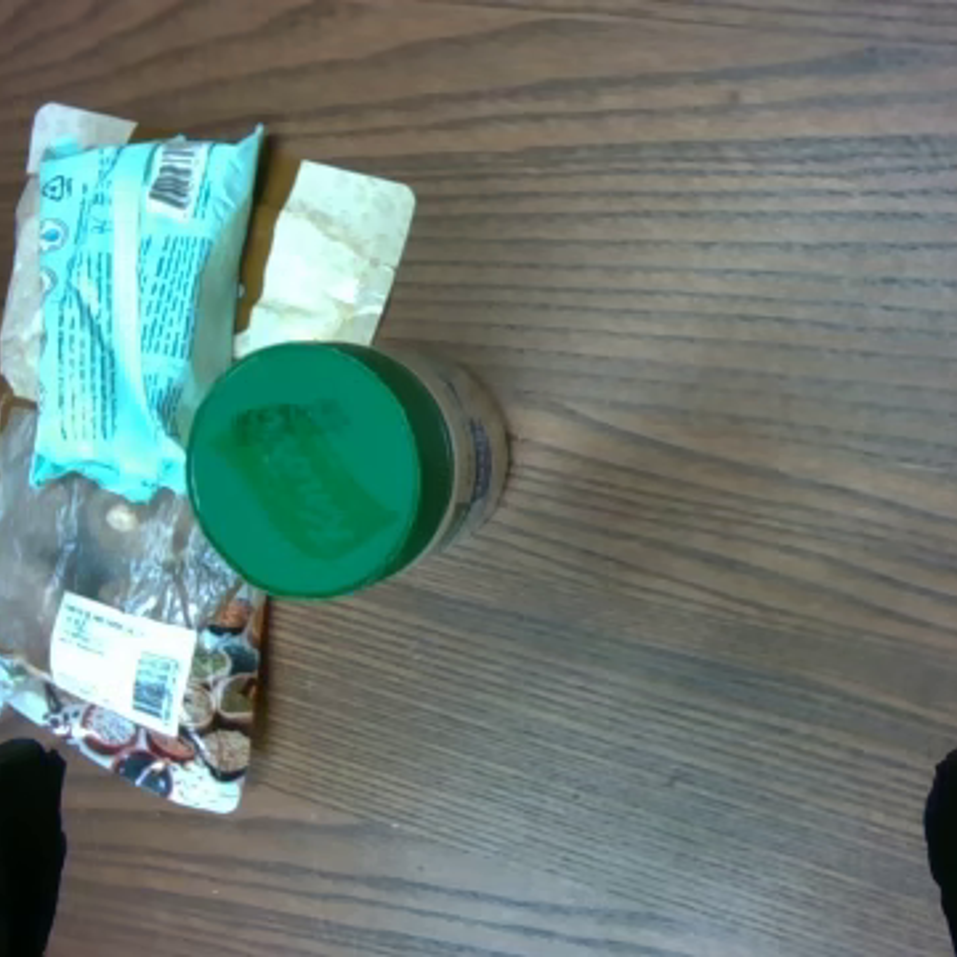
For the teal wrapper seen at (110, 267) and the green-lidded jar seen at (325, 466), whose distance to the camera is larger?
Checking the teal wrapper seen at (110, 267) against the green-lidded jar seen at (325, 466), the farther from the camera turns out to be the teal wrapper.
